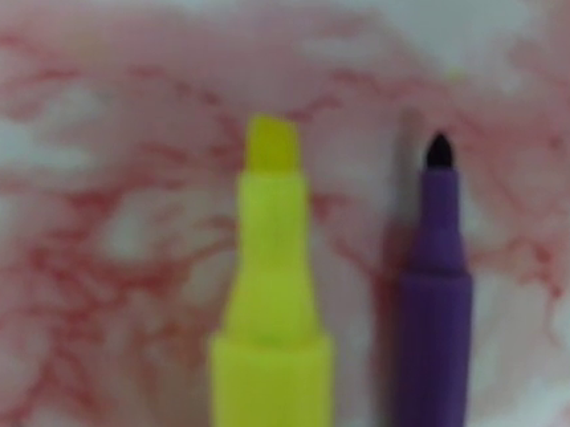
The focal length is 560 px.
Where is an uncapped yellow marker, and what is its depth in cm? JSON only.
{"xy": [272, 398], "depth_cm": 6.2}
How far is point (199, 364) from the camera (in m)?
0.10
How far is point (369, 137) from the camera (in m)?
0.10
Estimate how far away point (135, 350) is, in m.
0.10
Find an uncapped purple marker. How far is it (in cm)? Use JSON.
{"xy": [431, 358], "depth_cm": 9.8}
